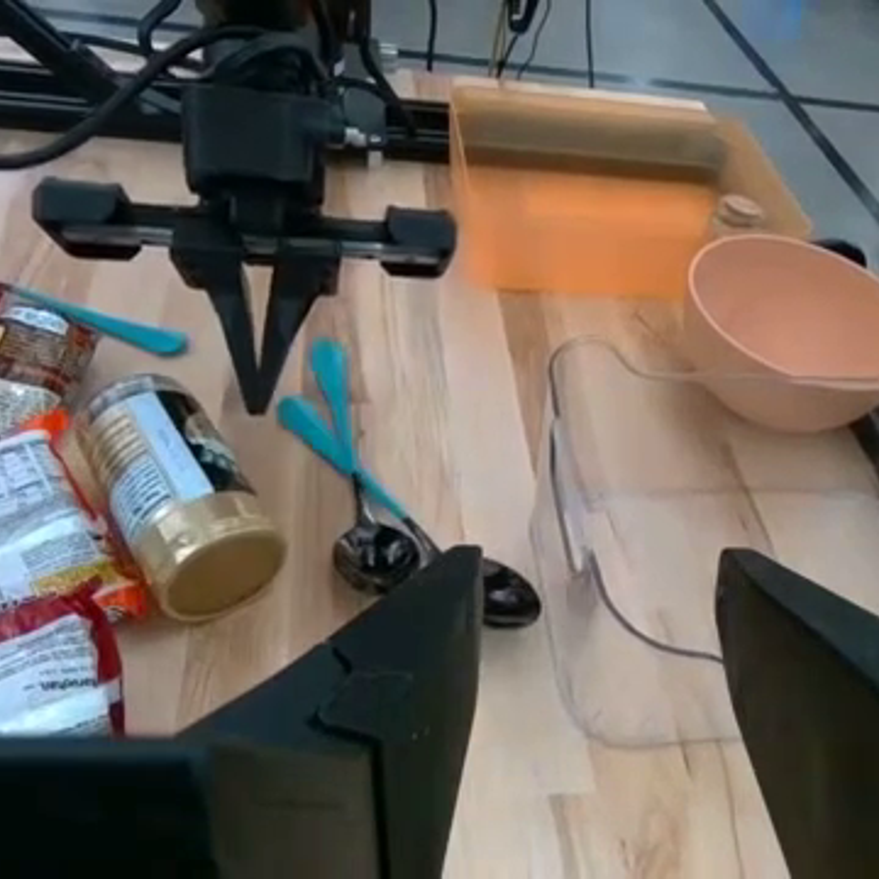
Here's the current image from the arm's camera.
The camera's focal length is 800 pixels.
the can near (198, 533)_width	6 centimeters
the can near (198, 533) real-world length	12 centimeters
the can near (198, 533) depth (from camera)	33 centimeters
